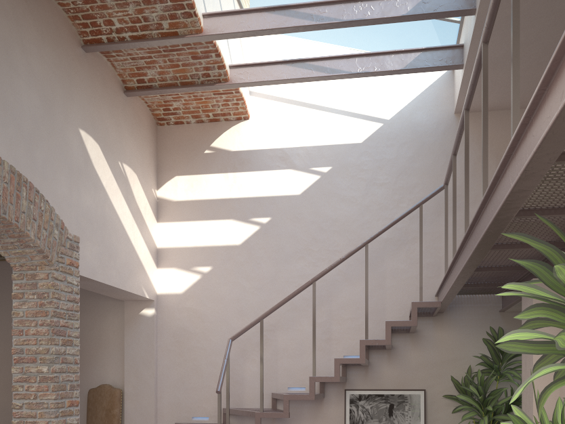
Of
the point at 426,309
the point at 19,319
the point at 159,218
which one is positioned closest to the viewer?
the point at 19,319

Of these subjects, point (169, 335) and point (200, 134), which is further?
point (200, 134)

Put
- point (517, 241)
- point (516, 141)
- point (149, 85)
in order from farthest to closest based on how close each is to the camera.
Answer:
point (149, 85) > point (517, 241) > point (516, 141)

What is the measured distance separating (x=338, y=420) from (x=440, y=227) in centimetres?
246

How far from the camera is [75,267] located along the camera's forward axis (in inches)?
221

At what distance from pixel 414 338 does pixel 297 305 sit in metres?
1.40

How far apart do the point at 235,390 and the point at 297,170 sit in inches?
105

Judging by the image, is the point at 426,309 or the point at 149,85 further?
the point at 149,85

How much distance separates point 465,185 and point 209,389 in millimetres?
4019

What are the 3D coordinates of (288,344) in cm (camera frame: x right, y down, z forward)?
(7, 150, 704)

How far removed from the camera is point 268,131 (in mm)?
7751

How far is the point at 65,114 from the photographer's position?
19.0 ft

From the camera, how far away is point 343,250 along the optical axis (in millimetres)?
7219

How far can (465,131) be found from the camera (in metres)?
4.60

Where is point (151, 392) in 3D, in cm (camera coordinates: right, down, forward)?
(-158, 210, 709)

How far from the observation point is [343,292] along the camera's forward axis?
7.09 metres

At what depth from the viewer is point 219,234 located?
7536 millimetres

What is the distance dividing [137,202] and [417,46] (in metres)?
3.49

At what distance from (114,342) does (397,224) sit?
366 centimetres

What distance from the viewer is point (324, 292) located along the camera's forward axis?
713cm

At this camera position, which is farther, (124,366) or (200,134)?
(200,134)

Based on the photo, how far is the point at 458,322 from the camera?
677 centimetres

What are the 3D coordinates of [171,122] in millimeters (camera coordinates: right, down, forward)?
(-1332, -1021, 7966)
